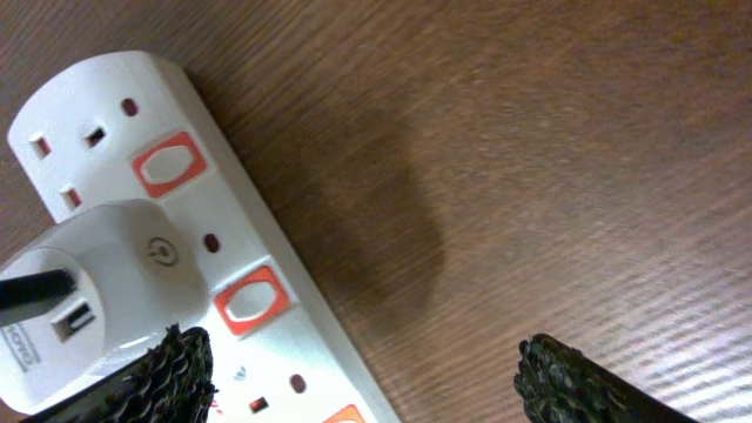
pointing at the white charger plug @ x=115, y=246: required horizontal and vertical move
Give it in metres.
Answer:
left by 0.072, up by 0.018
Fingertips to the port @ x=79, y=317, what's the distance (metres)? Leave out the unit.
Answer:
0.080
Approach-axis distance from fingertips to the white charger plug @ x=115, y=246, please. Give it in metres. Leave out the unit.
Answer:
0.020
